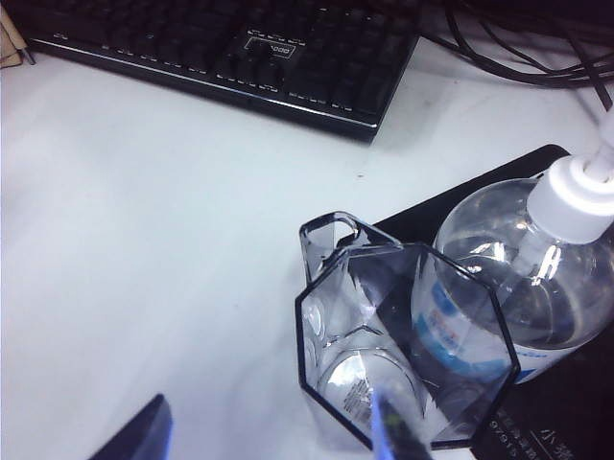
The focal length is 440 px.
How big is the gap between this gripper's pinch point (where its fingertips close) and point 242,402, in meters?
0.159

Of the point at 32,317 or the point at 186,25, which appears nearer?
the point at 32,317

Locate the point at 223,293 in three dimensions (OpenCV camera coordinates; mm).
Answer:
(-57, 41, 277)

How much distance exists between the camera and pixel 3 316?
267 millimetres

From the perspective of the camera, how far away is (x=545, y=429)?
0.234 meters

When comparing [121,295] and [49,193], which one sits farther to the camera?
[49,193]

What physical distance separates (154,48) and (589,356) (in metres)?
0.383

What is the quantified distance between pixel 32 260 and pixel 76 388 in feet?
0.321

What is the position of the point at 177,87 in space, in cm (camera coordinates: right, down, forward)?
(-12.0, -12.5, 38.7)

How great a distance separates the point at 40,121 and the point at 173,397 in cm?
26.4

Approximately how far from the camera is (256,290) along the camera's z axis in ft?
0.914

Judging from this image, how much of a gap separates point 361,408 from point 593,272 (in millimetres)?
134

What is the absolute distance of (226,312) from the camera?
270mm

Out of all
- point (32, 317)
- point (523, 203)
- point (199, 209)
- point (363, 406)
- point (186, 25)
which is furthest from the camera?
point (186, 25)

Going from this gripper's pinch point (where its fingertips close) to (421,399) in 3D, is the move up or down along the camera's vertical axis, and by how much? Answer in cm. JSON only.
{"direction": "down", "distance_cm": 5.7}

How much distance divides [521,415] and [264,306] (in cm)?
15.7

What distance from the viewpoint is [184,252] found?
294 millimetres

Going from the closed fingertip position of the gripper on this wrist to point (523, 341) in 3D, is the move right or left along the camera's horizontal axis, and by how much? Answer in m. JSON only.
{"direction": "right", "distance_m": 0.103}

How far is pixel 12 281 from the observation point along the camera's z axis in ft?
0.920

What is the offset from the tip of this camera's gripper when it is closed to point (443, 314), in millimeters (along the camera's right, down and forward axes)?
(74, 6, 123)

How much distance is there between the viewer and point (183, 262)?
0.290m

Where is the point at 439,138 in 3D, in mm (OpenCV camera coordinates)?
(104, -74, 358)

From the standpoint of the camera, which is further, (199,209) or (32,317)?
(199,209)

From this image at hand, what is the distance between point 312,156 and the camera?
0.345 metres

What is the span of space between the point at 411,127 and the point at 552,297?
0.213m

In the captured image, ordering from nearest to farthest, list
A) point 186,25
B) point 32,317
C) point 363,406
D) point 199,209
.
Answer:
point 363,406
point 32,317
point 199,209
point 186,25

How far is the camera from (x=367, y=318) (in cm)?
26.7
